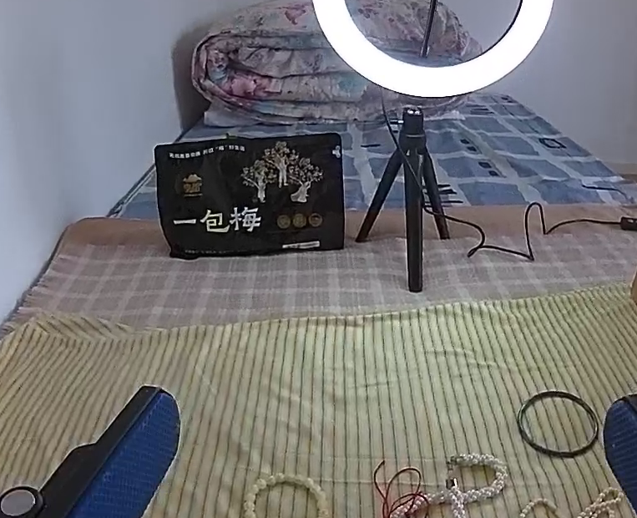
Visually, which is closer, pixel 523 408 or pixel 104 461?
pixel 104 461

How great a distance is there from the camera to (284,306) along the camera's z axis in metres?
0.553

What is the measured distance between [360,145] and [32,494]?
1096 mm

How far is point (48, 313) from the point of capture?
52.7cm

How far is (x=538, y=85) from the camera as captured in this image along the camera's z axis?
170.1cm

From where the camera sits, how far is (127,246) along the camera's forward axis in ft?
2.227

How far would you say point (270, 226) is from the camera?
2.114 feet

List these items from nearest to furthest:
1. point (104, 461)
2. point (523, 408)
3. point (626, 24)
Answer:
1. point (104, 461)
2. point (523, 408)
3. point (626, 24)

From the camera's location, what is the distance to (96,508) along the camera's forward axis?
0.076 m

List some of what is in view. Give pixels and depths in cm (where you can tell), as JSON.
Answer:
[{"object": "black bag", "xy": [251, 205], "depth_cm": 63.7}, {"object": "striped yellow cloth", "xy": [300, 355], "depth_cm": 47.6}, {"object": "tripod", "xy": [414, 201], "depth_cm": 57.8}, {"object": "black ring bangle", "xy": [558, 423]}, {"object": "cream bead bracelet", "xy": [287, 509]}]

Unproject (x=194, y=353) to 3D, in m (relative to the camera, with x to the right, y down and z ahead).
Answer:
(-0.120, 0.090, 0.479)

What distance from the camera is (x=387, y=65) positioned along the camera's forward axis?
0.522m

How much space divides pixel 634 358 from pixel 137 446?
487 mm

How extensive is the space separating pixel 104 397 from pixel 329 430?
20.4cm

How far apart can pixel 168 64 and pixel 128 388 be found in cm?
95.8

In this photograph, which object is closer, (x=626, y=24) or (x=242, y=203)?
(x=242, y=203)

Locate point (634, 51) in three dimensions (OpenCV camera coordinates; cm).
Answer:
(119.8, -80.9, 159.4)

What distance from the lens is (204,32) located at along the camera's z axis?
1.484 meters
